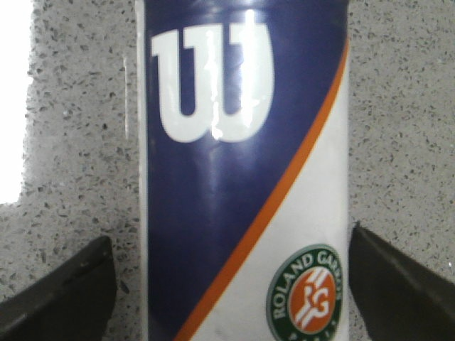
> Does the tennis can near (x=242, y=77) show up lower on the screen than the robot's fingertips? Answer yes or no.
no
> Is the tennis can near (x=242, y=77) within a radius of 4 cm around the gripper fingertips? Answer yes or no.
no
